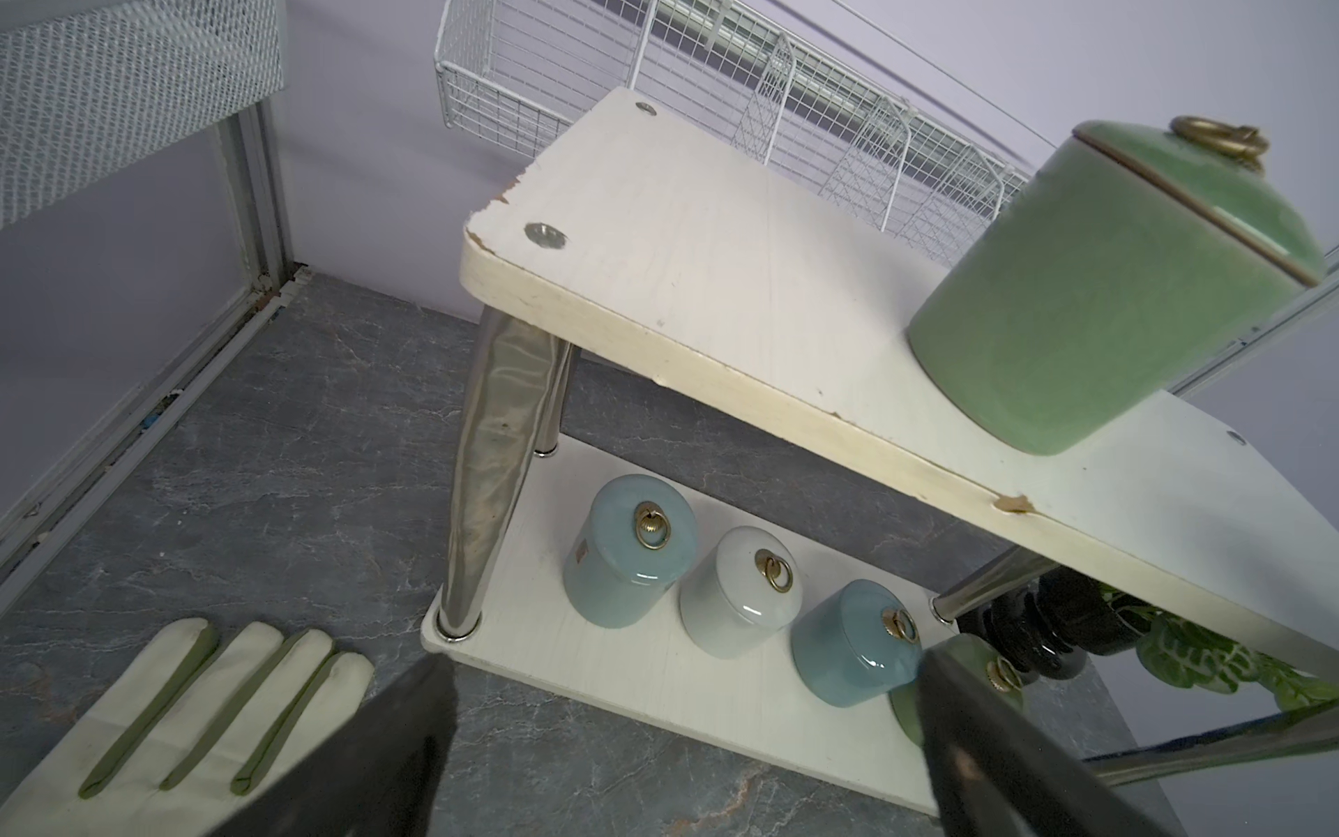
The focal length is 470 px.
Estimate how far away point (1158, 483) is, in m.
0.21
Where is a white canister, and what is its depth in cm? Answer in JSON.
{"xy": [741, 594], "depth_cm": 33.3}
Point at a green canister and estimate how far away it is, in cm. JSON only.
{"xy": [1146, 251], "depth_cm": 13.4}
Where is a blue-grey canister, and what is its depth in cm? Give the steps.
Position in the image: (634, 550)
Edge pixels: (572, 604), (679, 493)
Apparent size = √((679 - 572)² + (604 - 493)²) = 154 px
Real size ≈ 11.0 cm
Depth = focal length × real size / apparent size = 470 × 11.0 / 154 = 33.6 cm
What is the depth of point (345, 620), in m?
0.35
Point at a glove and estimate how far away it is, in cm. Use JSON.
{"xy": [206, 719], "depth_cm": 28.2}
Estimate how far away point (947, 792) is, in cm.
8.4
